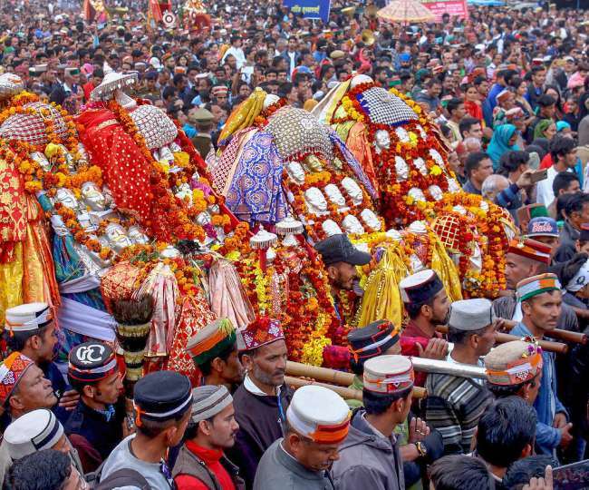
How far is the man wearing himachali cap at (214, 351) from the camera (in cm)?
435.5
